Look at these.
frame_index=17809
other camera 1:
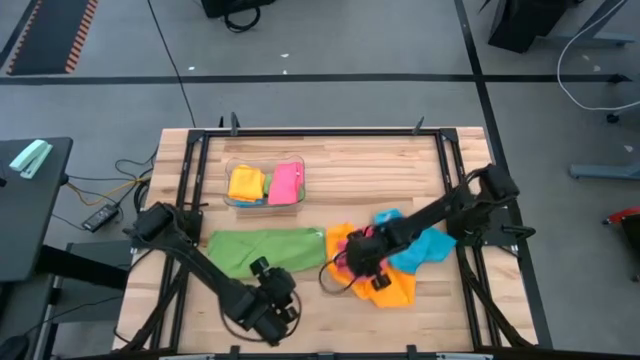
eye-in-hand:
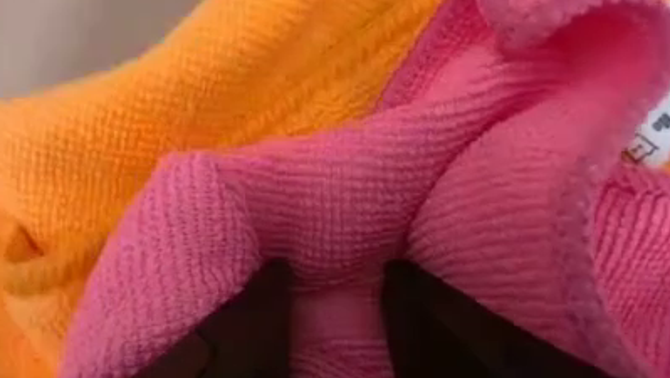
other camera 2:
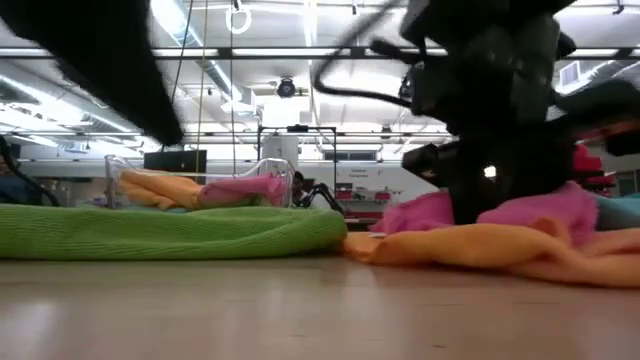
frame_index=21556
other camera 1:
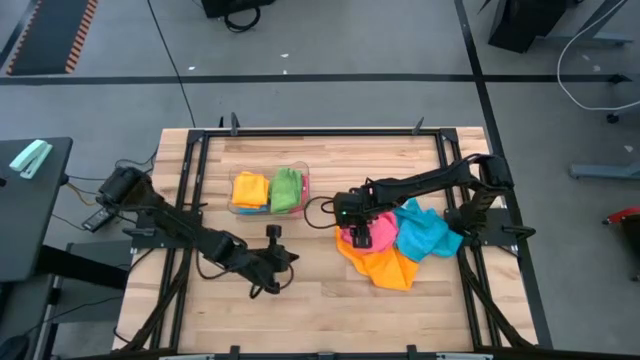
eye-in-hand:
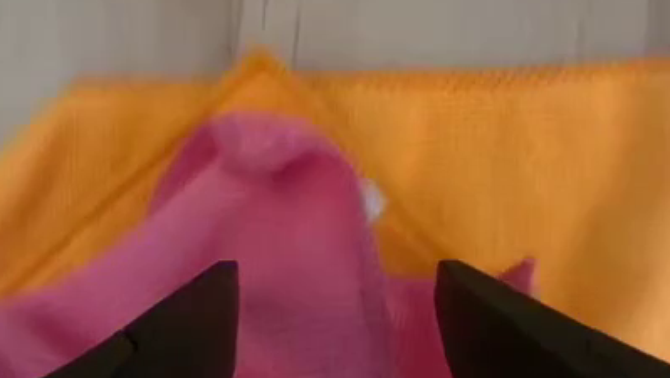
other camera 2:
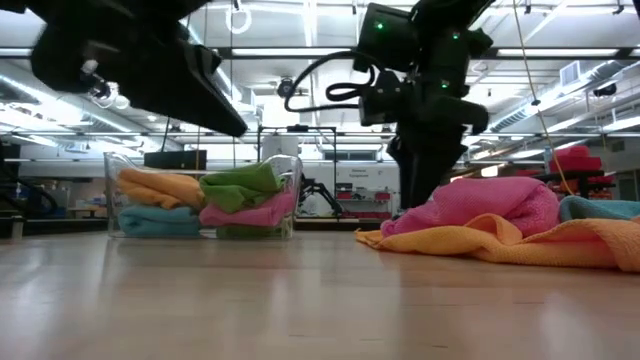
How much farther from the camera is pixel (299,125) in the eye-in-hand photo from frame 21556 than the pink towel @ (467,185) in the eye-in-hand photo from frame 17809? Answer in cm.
2.9cm
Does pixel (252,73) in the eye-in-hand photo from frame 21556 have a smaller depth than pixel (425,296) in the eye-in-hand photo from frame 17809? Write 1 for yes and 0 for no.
0
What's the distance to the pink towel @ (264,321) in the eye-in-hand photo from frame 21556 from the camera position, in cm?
11.0cm
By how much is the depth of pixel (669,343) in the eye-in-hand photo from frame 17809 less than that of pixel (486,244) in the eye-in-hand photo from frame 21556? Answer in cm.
4.2cm
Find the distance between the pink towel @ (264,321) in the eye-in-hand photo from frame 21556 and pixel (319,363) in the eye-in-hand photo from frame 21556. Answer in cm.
1.4cm
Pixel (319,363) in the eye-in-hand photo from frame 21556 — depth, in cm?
10.7cm
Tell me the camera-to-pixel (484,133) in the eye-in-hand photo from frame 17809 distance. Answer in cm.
10.0cm
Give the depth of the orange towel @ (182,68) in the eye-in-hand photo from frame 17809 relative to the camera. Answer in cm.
9.7cm
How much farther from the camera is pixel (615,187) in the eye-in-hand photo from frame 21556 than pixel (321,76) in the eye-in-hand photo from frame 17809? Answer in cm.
4.0cm
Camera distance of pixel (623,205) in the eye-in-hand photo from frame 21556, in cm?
15.0cm
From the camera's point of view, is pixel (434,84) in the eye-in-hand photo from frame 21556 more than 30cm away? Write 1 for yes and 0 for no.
0
